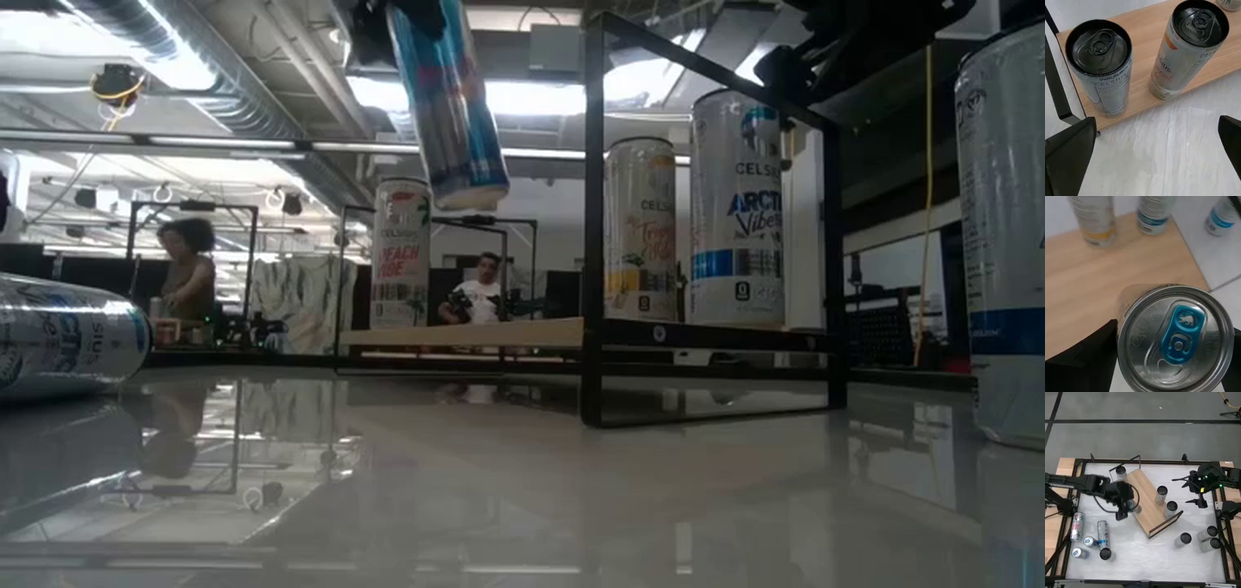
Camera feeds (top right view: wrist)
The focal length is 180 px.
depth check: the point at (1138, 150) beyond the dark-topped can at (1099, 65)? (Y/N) Y.
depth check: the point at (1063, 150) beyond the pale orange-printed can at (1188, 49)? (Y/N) N.
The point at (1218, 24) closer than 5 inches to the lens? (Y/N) N.
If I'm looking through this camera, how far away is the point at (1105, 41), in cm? 15.1 centimetres.
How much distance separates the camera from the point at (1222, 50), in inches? 13.5 inches.
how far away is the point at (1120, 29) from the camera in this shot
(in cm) 15.4 centimetres.
